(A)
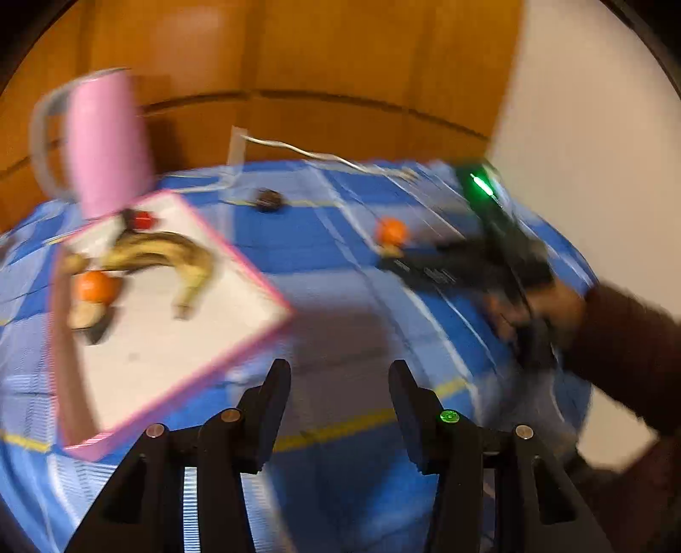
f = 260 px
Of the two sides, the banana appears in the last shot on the left.
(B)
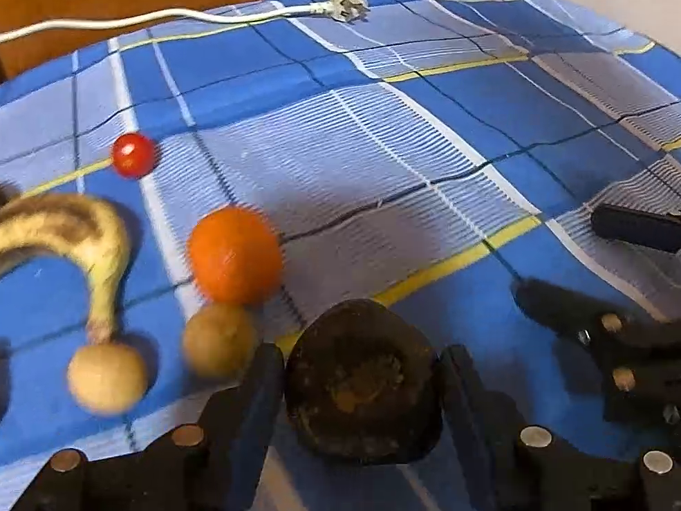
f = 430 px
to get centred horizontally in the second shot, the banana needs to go right.
